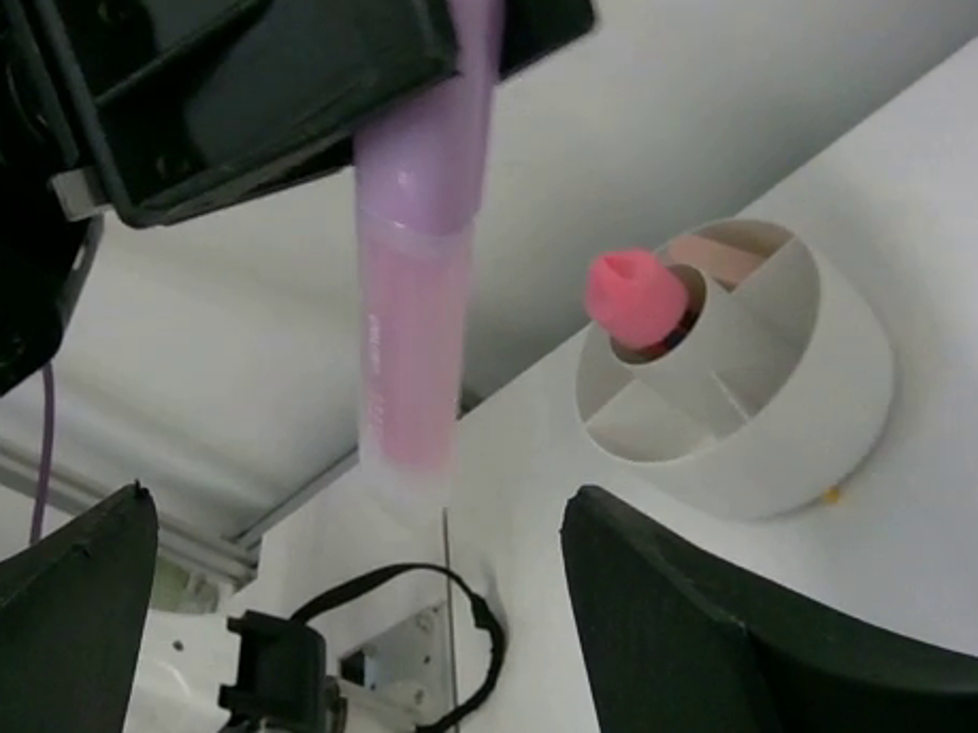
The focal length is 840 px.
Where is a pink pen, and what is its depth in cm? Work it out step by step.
Position in the image: (425, 156)
Edge pixels: (359, 221), (471, 235)
Apparent size = √((471 − 359)² + (235 − 221)²) = 113 px
Actual size ≈ 1.9 cm
Distance = focal length × actual size / apparent size = 840 × 1.9 / 113 = 14.1 cm
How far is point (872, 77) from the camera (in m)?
0.597
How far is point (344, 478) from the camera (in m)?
0.834
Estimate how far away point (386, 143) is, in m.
0.130
